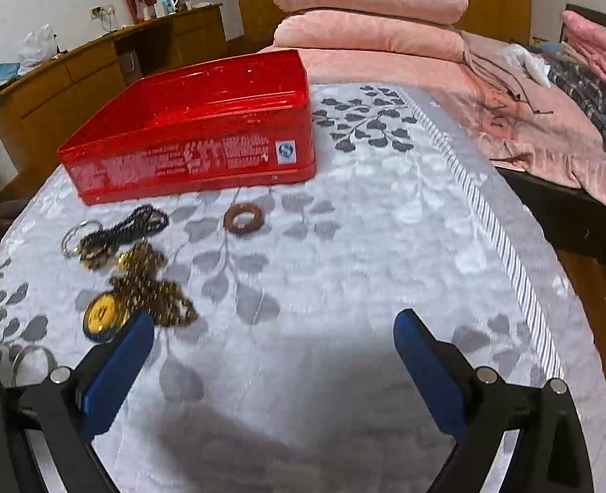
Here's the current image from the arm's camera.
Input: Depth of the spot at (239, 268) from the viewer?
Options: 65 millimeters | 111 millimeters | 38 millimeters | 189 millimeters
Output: 189 millimeters
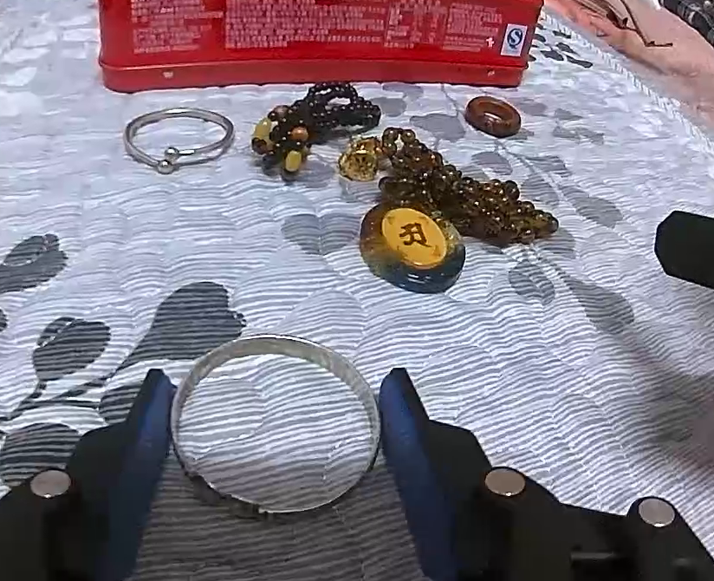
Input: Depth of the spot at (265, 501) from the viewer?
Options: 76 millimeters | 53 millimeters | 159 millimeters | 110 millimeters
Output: 110 millimeters
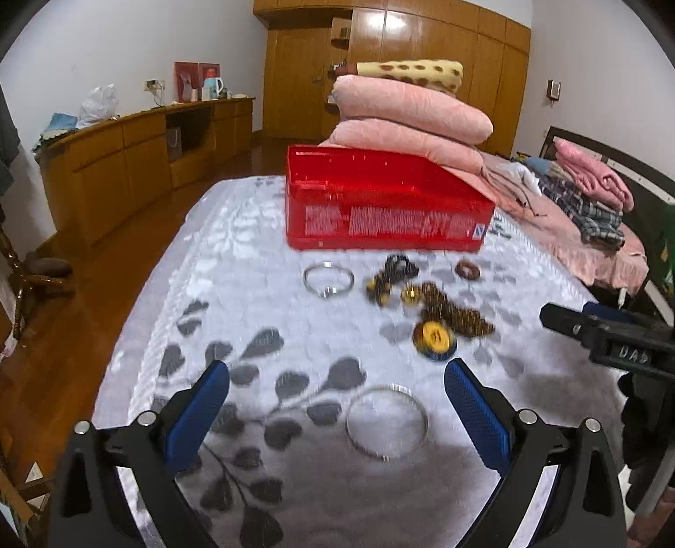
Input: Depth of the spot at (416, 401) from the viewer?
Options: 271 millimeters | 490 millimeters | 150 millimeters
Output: 150 millimeters
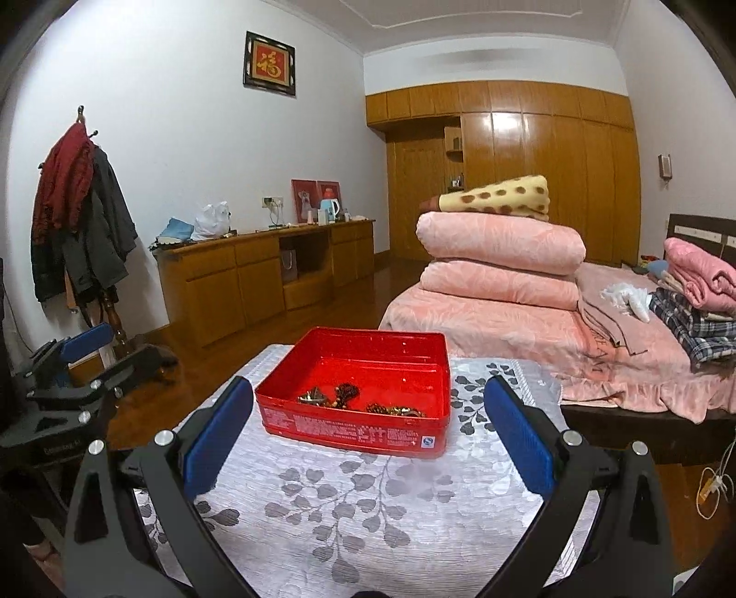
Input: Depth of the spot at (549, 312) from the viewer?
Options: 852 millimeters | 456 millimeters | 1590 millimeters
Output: 852 millimeters
